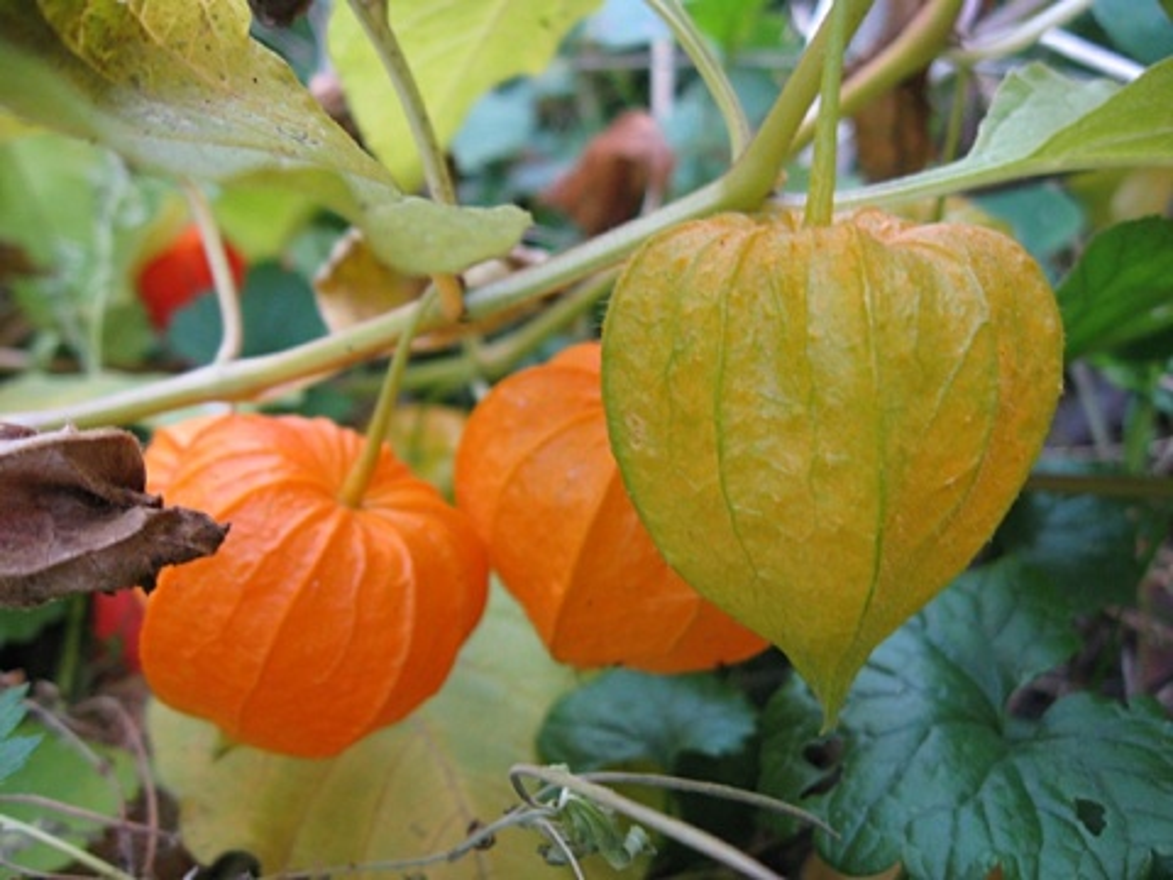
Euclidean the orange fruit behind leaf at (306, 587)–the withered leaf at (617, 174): 0.223 m
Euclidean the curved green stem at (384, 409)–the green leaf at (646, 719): 0.064 m
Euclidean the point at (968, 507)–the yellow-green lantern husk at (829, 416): 0.021 m
